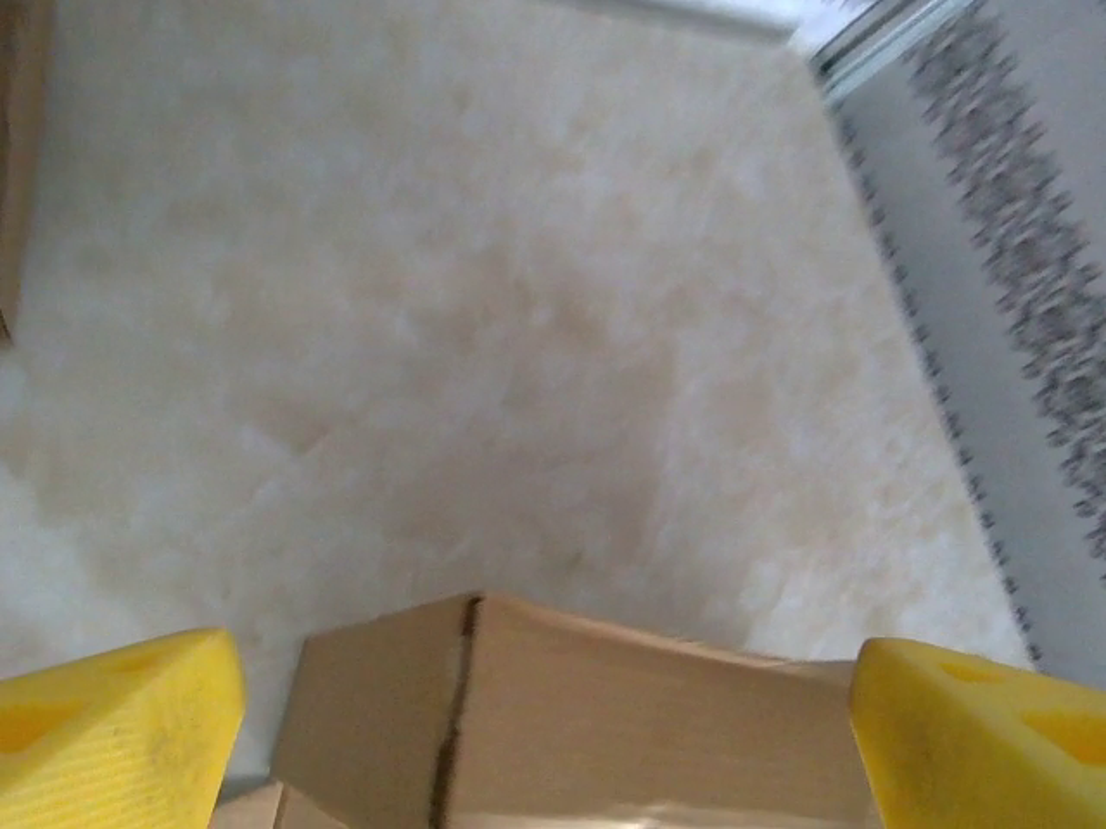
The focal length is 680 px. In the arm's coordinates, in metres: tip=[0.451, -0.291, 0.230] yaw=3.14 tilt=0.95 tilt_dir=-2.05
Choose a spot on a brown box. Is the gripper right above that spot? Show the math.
Brown box: at (489, 712)
Where the gripper would land: (254, 667)
Error right in the image ~ 0.020 m
Error up in the image ~ -0.009 m
Image right, in the arm's axes = (cos(yaw), sin(yaw)) = (cos(3.14), sin(3.14)) = (-1.000, 0.002)
Image up, in the arm's axes = (-sin(yaw), cos(yaw)) = (-0.002, -1.000)
Move = error right * image right + error up * image up = 0.020 * (-1.000, 0.002) + (-0.009) * (-0.002, -1.000) = (-0.020, 0.009) m
Goal = tip + move = (0.451, -0.291) + (-0.020, 0.009) = (0.431, -0.282) m
Distance to move = sqrt((-0.020)**2 + 0.009**2) = 0.022 m
Lined up (within 0.02 m)? 0.022 >= 0.02, so no
